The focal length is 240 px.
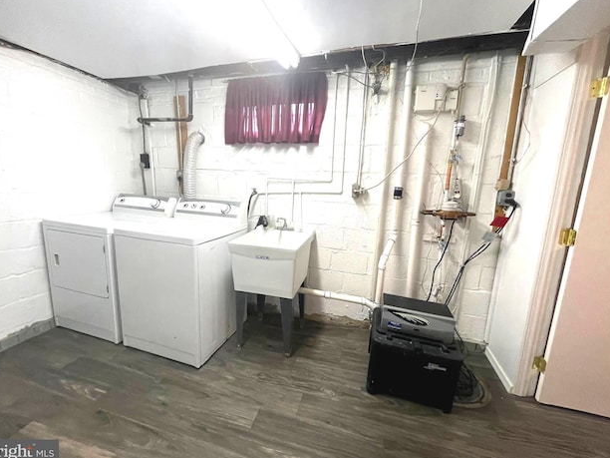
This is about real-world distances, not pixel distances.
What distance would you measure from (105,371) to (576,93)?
3073 mm

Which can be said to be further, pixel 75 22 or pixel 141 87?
pixel 141 87

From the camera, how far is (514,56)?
5.32 ft

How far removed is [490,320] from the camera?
74.4 inches

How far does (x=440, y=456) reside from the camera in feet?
3.83

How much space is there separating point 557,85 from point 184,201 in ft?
8.60

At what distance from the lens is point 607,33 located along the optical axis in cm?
114

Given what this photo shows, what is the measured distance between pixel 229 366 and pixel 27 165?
205 centimetres

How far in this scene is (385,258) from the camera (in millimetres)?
1777

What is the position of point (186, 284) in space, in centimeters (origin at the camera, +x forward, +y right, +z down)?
(150, -74, 35)

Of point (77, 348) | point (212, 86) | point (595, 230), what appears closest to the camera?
point (595, 230)

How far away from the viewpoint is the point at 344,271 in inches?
83.9

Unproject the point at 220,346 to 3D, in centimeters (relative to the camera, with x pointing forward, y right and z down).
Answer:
(182, -64, 88)

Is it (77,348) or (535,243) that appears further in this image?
(77,348)

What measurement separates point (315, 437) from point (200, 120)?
2.53 metres

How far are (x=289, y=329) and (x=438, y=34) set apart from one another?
2.10m

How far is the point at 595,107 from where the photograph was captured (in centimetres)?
121

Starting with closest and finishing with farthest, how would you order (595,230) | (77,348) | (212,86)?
(595,230), (77,348), (212,86)

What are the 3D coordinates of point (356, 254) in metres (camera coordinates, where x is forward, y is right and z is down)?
(2.09, 0.43, 0.22)

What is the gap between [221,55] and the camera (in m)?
1.70

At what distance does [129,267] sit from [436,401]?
2.07 m

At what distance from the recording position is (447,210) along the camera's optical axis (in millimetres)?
1713

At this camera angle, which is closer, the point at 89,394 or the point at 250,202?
the point at 89,394
